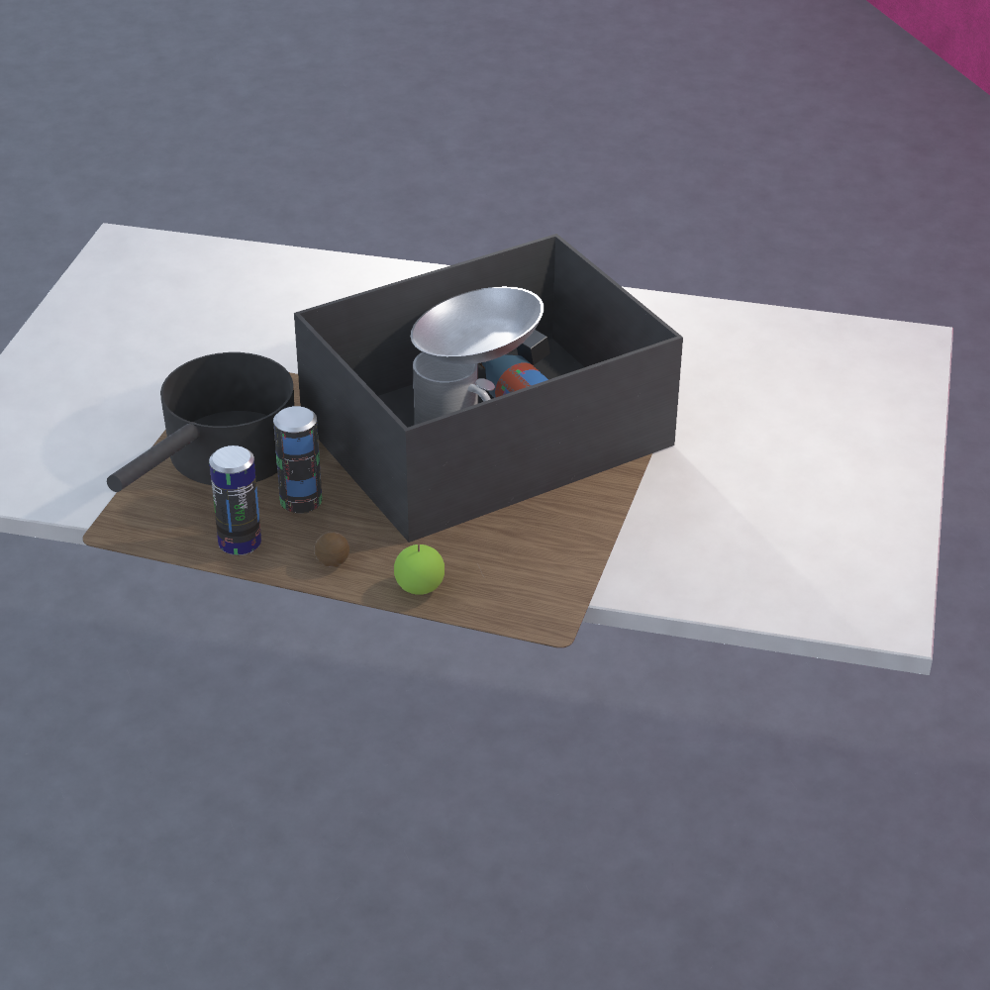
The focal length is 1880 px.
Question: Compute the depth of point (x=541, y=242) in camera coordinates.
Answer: About 2.57 metres from the camera.

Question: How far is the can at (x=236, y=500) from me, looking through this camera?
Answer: Somewhere near 2.24 metres.

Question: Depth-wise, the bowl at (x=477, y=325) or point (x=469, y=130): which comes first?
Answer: That would be the bowl at (x=477, y=325).

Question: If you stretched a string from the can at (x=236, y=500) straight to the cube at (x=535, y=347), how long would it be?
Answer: They're about 0.49 metres apart.

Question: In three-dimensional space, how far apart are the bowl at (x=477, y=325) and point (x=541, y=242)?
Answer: ~0.16 metres

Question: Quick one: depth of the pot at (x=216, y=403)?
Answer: Approximately 2.52 metres.

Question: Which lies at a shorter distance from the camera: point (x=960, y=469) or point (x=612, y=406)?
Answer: Pretty sure it's point (x=612, y=406).

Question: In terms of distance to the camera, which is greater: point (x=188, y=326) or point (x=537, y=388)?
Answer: Probably point (x=188, y=326).

